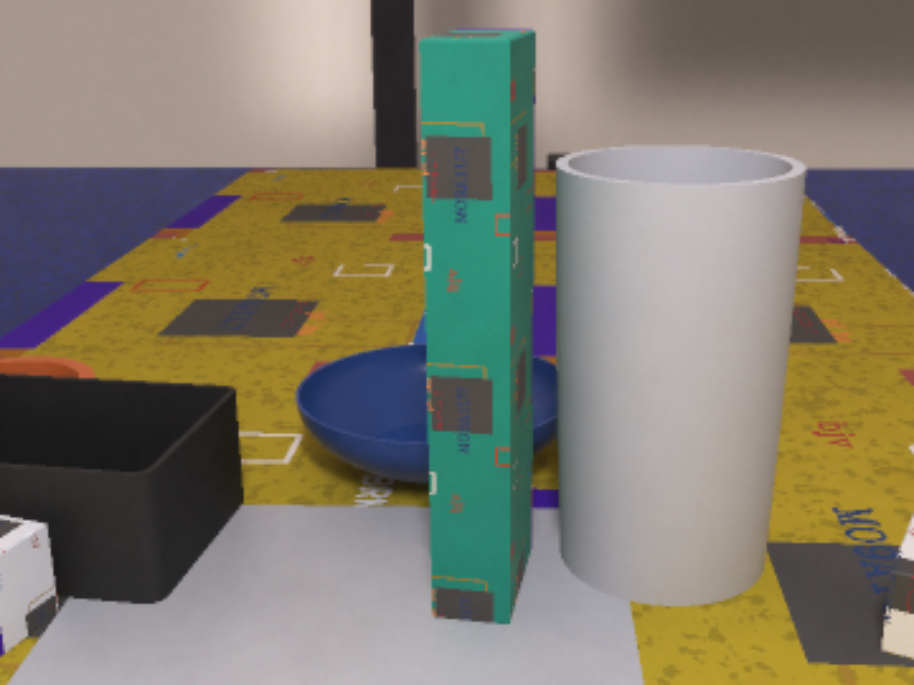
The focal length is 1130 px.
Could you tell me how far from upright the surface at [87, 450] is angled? 0°.
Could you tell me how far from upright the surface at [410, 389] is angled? 49°.
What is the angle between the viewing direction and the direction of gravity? 72°.
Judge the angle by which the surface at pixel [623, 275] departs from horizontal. 89°.
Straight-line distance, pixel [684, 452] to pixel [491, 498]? 0.07 m.
